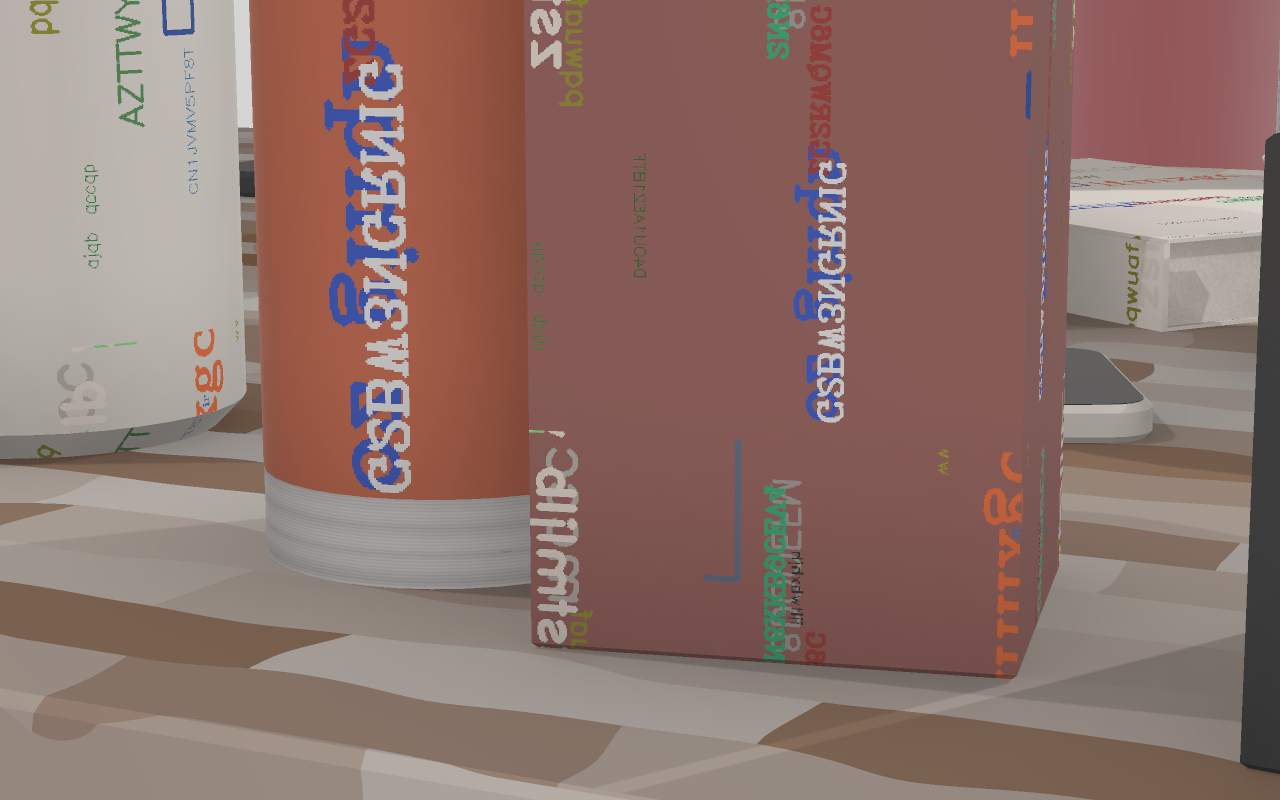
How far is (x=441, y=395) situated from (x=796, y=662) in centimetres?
7.7

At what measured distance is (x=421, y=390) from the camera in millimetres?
419

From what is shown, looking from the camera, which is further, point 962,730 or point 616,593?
point 616,593

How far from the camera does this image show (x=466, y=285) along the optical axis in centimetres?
41.7

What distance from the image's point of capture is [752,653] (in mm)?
383

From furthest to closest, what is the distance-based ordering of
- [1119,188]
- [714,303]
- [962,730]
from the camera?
1. [1119,188]
2. [714,303]
3. [962,730]

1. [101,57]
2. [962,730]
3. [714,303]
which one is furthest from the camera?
[101,57]

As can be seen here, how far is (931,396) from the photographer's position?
369 millimetres

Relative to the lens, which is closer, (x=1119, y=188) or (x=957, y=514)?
(x=957, y=514)

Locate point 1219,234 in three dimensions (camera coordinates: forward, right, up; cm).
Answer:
(68.6, 15.3, 4.4)

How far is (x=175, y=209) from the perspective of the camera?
529mm

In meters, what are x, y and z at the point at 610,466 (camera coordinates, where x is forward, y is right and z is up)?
(0.383, -0.004, -0.010)

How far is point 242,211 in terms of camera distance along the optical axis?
37.75 inches

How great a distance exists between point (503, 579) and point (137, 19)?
0.520 feet

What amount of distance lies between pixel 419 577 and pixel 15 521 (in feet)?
0.302

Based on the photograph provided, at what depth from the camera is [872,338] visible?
37.0 cm

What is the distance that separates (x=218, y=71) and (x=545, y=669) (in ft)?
0.673

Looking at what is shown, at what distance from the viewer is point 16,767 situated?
371 mm

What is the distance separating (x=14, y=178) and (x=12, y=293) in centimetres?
2.3

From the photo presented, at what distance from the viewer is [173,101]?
526mm

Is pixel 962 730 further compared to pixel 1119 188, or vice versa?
pixel 1119 188

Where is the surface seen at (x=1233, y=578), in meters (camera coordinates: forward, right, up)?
(0.431, 0.098, -0.030)

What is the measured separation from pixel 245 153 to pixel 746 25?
845mm
